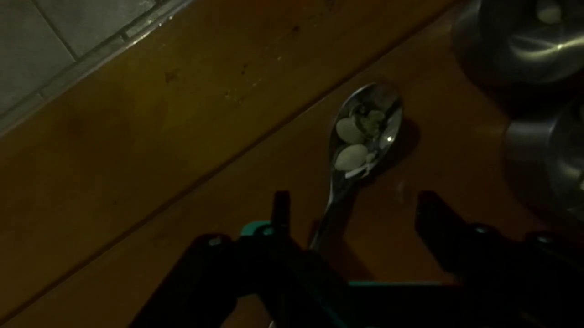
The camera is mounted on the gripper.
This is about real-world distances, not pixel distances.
> Q: distance between the spot at (241,199) and the spot at (528,45)? Reply in plain English.
I'd say 0.167 metres.
> The spot at (25,61) and the spot at (241,199): which is further from the camera? Reply in plain English.
Probably the spot at (25,61).
> What's the depth of the spot at (407,182) in this frame? Reply in plain English.
Approximately 0.189 metres.
> Please tell me the depth of the spot at (80,46) as seen from the camera. Reply in plain English.
Roughly 1.008 metres from the viewpoint.
> Along the viewing direction, how far away is the spot at (168,157)? Reply in plain English.
Around 0.184 metres.
> What's the z-distance of the spot at (528,45) from the camera? Reply in plain English.
The depth is 0.167 metres.
> Depth estimate for the spot at (167,202), please. Reply in plain English.
I'd say 0.186 metres.
